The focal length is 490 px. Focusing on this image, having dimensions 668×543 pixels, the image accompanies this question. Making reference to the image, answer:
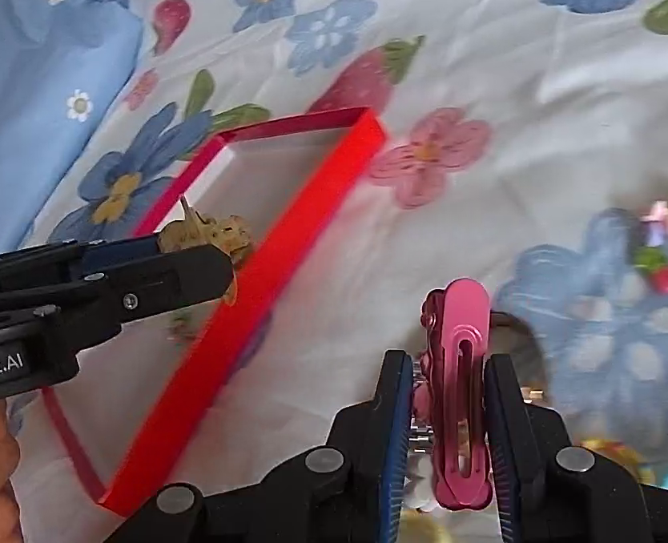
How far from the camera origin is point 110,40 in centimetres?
72.1

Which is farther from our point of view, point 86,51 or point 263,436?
point 86,51

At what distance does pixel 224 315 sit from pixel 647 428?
202 millimetres

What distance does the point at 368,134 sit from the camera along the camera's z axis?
0.307 meters

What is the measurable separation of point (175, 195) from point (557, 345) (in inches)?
14.49

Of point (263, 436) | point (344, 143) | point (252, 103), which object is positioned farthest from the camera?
point (252, 103)

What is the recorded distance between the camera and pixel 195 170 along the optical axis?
450mm

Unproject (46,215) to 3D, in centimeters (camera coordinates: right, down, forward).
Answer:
(-45.2, -7.6, 66.7)

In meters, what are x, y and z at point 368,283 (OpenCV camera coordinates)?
(0.018, 0.006, 0.251)

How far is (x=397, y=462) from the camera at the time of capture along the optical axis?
83 mm

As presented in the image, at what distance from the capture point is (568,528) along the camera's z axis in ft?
0.201

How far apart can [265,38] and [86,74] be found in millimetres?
390

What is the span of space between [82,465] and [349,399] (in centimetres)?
18.3

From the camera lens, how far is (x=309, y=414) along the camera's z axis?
0.714 feet

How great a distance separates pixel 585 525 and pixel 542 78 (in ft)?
0.874

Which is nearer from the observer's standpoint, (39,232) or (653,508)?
(653,508)

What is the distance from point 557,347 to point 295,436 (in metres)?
0.119

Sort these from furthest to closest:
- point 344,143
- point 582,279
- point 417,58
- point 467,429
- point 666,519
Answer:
point 417,58 → point 344,143 → point 582,279 → point 467,429 → point 666,519

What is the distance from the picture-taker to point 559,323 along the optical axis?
0.181m

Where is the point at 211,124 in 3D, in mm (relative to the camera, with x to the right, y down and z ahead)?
(-139, -155, 512)

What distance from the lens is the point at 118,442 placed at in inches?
11.31

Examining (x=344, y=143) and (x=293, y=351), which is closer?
(x=293, y=351)

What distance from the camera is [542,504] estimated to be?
0.219 ft
